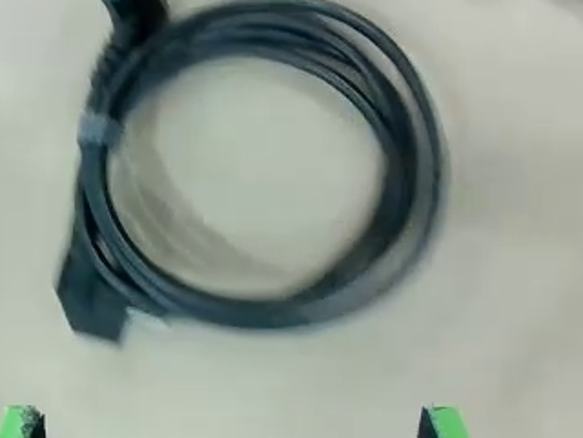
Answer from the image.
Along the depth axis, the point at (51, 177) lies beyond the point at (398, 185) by 2 in.
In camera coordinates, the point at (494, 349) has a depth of 11 in.
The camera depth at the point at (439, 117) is 11 in.
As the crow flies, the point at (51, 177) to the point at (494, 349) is 9 in.
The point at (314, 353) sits 12 in from the camera.
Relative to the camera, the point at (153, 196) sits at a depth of 12 in.
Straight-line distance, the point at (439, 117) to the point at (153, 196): 5 in.
